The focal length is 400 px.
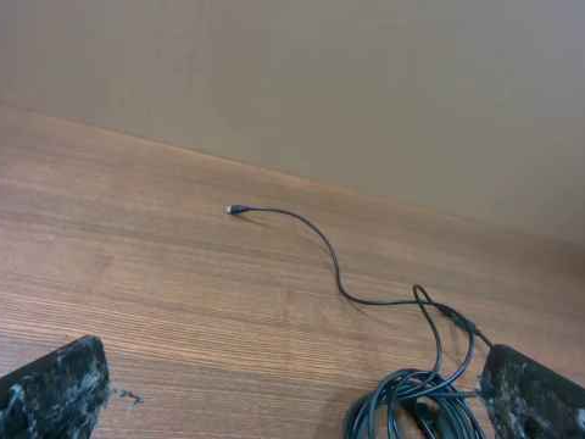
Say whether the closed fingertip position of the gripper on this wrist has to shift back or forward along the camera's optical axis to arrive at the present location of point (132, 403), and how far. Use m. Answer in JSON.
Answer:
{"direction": "forward", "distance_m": 0.156}

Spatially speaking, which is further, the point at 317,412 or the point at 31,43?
the point at 31,43

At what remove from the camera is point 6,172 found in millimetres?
420

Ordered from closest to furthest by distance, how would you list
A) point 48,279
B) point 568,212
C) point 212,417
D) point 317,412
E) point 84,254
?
point 212,417
point 317,412
point 48,279
point 84,254
point 568,212

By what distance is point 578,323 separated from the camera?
498mm

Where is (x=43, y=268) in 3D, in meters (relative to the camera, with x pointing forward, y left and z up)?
(0.323, 0.202, -0.040)

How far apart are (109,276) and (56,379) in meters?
0.283

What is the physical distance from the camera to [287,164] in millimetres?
628

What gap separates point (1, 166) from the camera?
425mm

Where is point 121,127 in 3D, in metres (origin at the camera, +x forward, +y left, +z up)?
(0.582, 0.250, 0.134)

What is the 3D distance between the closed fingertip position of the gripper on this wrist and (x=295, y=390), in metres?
0.220

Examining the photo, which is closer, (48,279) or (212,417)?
(212,417)

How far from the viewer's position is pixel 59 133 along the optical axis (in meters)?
0.527

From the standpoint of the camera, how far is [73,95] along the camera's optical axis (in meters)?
0.555

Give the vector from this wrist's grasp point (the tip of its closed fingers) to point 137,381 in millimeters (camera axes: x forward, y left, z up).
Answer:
(169, 105, -74)

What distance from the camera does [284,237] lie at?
471mm

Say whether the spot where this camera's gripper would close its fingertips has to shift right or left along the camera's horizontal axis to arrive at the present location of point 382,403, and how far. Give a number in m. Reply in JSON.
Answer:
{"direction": "right", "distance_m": 0.063}

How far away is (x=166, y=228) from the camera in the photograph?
0.418 meters

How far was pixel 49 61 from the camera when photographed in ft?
1.741

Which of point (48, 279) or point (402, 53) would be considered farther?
point (402, 53)

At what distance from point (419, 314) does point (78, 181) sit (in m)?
0.403

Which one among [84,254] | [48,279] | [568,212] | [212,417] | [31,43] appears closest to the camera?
[212,417]

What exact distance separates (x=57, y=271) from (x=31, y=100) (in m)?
0.356

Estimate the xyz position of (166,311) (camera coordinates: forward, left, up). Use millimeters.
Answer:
(323, 102, -75)

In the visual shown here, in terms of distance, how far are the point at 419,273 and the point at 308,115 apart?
0.909ft

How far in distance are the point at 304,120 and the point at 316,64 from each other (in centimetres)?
8.1

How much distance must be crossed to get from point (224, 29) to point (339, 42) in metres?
0.153
